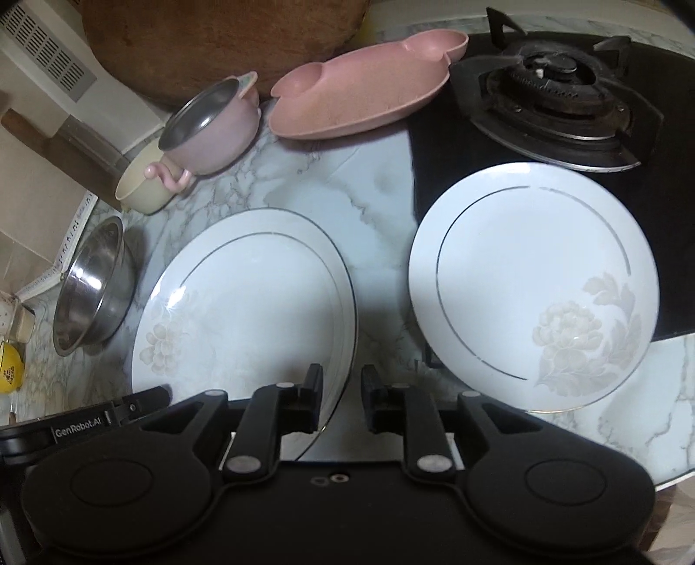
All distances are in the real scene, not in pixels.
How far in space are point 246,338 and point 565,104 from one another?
1.017 feet

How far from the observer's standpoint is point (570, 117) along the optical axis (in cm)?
18.2

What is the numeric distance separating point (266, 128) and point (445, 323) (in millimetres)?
332

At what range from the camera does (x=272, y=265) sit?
0.790 feet

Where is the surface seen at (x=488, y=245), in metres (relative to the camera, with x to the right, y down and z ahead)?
(0.089, -0.030, 0.181)

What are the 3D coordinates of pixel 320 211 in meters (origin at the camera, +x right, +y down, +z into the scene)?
(-0.018, -0.071, 0.265)

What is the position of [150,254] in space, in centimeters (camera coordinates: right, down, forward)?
(-24.0, -5.2, 35.2)

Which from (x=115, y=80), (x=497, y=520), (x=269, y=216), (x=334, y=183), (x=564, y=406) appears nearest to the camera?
(x=497, y=520)

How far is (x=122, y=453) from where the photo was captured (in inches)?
1.99

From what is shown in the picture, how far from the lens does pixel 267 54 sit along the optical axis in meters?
0.324

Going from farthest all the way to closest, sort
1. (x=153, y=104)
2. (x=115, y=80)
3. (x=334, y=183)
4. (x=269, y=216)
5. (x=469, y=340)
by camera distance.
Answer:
1. (x=153, y=104)
2. (x=115, y=80)
3. (x=334, y=183)
4. (x=269, y=216)
5. (x=469, y=340)

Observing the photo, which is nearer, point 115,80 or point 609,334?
point 609,334

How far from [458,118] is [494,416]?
10.23 inches

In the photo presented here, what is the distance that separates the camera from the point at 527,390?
14.0 centimetres

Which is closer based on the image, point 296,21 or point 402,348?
point 402,348

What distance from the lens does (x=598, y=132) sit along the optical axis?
0.172 metres

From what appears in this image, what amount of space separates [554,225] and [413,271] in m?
0.098

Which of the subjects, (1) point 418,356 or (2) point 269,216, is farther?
(2) point 269,216

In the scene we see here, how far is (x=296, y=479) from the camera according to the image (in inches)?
2.12

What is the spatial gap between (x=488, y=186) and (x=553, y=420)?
0.491 ft

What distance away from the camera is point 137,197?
34.3 centimetres

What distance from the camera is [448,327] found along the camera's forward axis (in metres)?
0.168

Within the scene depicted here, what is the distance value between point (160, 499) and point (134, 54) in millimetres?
498
